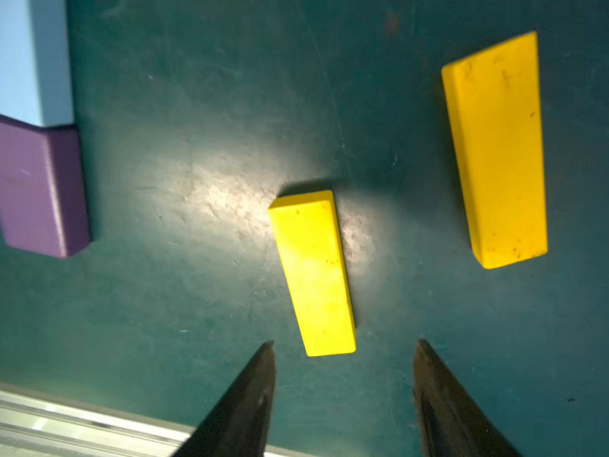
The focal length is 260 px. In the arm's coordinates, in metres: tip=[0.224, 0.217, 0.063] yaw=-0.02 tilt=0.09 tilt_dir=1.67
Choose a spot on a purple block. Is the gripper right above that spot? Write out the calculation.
Purple block: at (35, 145)
Where the gripper would land: (340, 292)
Gap right in the picture ≈ -0.128 m
Gap up in the picture ≈ 0.069 m
Picture right, in the arm's axes = (cos(yaw), sin(yaw)) = (cos(-0.02), sin(-0.02)) = (1.000, -0.020)
Picture up, in the arm's axes = (-sin(yaw), cos(yaw)) = (0.020, 1.000)
Move = gap right × picture right + gap up × picture up = -0.128 × (1.000, -0.020) + 0.069 × (0.020, 1.000) = (-0.127, 0.072) m
Target = tip + move = (0.224, 0.217) + (-0.127, 0.072) = (0.097, 0.289) m
Length of the move = √((-0.127)² + 0.072²) = 0.146 m
Lined up (within 0.02 m)? 0.146 ≥ 0.02, so no
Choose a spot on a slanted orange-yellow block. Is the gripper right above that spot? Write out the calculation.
Slanted orange-yellow block: at (492, 81)
Where the gripper would land: (340, 292)
Gap right in the picture ≈ 0.057 m
Gap up in the picture ≈ 0.091 m
Picture right, in the arm's axes = (cos(yaw), sin(yaw)) = (cos(-0.02), sin(-0.02)) = (1.000, -0.020)
Picture up, in the arm's axes = (-sin(yaw), cos(yaw)) = (0.020, 1.000)
Move = gap right × picture right + gap up × picture up = 0.057 × (1.000, -0.020) + 0.091 × (0.020, 1.000) = (0.059, 0.090) m
Target = tip + move = (0.224, 0.217) + (0.059, 0.090) = (0.283, 0.307) m
Length of the move = √(0.059² + 0.090²) = 0.108 m
Lined up (within 0.02 m)? 0.108 ≥ 0.02, so no
